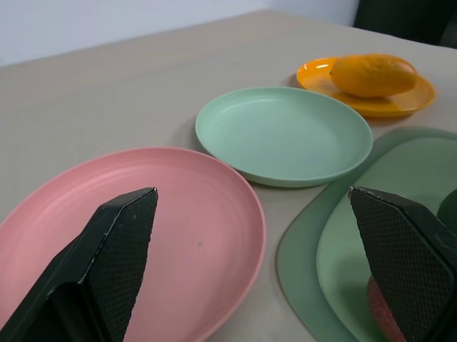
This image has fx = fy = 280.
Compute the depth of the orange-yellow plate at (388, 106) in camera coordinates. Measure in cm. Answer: 37.7 cm
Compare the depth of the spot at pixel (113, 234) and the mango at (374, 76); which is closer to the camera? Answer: the spot at pixel (113, 234)
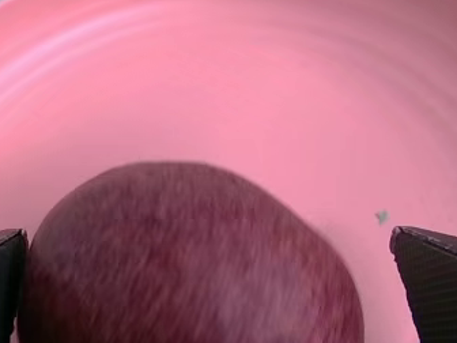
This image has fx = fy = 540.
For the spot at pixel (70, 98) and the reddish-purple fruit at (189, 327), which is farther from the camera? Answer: the spot at pixel (70, 98)
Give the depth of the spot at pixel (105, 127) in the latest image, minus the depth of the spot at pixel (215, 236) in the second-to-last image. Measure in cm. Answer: -5.4 cm
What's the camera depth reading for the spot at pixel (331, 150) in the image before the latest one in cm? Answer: 30.2 cm
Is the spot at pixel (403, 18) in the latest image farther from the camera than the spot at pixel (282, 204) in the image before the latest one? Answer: no
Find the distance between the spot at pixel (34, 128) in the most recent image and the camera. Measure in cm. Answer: 16.2 cm
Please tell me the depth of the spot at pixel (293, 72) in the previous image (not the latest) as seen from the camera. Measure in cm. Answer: 47.7 cm
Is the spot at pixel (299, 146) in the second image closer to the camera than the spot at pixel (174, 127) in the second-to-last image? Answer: yes
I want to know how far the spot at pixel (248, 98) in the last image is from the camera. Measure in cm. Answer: 16.4 cm
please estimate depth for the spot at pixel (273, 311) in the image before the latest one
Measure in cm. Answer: 17.6 cm
